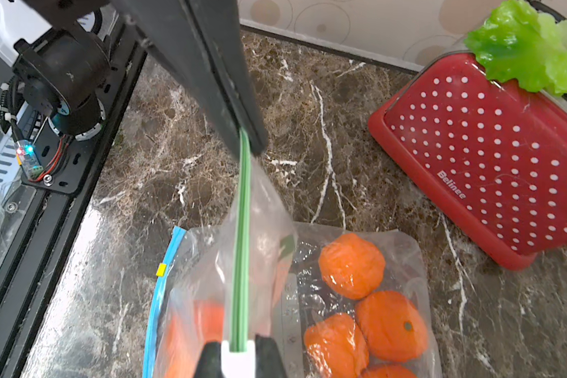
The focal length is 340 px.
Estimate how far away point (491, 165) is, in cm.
40.6
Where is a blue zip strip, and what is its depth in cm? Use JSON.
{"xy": [176, 232], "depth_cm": 42.7}
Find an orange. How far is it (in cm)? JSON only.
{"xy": [349, 261], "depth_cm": 38.5}
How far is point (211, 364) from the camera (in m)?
0.081
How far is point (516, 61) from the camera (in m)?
0.351
